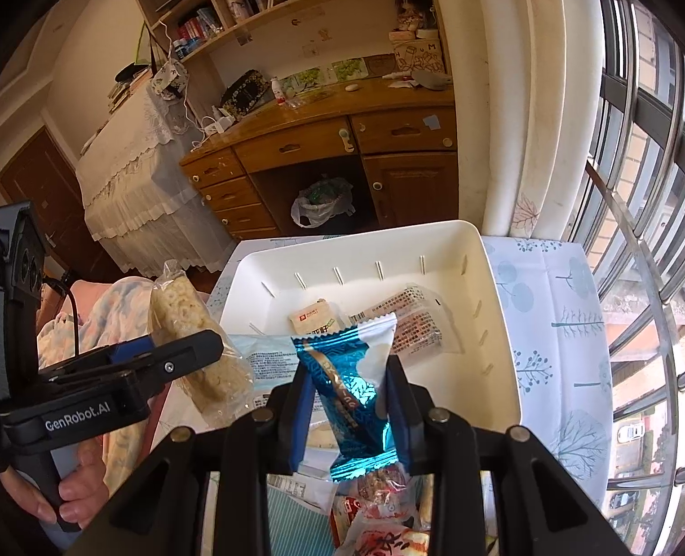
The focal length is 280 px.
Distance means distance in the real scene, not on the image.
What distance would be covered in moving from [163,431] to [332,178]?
1337mm

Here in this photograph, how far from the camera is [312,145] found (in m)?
0.880

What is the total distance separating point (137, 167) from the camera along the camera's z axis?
1.073 metres

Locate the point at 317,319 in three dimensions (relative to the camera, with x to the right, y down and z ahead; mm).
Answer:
(-34, 55, 365)

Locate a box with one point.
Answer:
[417,48]

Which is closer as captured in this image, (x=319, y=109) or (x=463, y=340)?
(x=463, y=340)

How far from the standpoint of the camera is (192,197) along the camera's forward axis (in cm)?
124.8

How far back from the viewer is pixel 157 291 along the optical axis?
0.477 ft

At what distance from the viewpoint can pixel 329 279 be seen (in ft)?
1.323

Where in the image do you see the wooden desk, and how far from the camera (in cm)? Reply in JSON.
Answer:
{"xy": [328, 129], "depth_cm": 81.6}

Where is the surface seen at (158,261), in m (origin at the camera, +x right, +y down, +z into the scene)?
(-1.280, -0.127, 1.601)

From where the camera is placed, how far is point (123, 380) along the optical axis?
72 mm

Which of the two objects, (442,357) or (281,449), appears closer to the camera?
(281,449)

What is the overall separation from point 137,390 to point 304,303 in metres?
0.332

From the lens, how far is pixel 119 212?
1288mm

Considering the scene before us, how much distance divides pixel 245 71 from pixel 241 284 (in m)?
1.387

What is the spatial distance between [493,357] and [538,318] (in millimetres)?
111

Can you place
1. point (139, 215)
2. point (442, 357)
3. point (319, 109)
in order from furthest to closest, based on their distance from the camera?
point (139, 215), point (319, 109), point (442, 357)

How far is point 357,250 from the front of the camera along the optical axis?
0.356 metres
